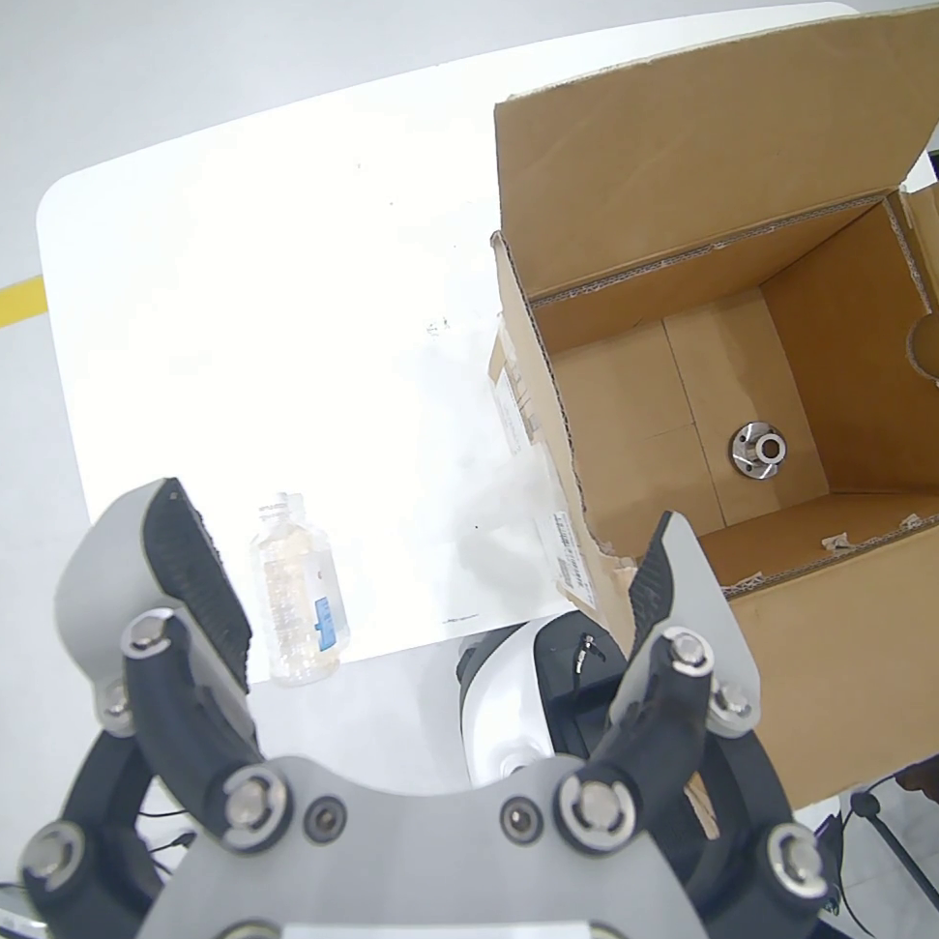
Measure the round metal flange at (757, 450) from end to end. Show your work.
Real size ≈ 5.2 cm
Edge pixels: (737, 471), (778, 431)
Size in the image = √((778 - 737)² + (471 - 431)²) = 57 px
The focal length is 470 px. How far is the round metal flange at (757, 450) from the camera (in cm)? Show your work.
Depth = focal length · real size / size in the image = 470 · 5.2 / 57 = 42.9 cm
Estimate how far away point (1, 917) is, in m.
1.03
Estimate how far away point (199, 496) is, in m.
0.48
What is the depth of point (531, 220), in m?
0.26
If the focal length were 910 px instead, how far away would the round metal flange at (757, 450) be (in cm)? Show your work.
Depth = focal length · real size / size in the image = 910 · 5.2 / 57 = 83.0 cm
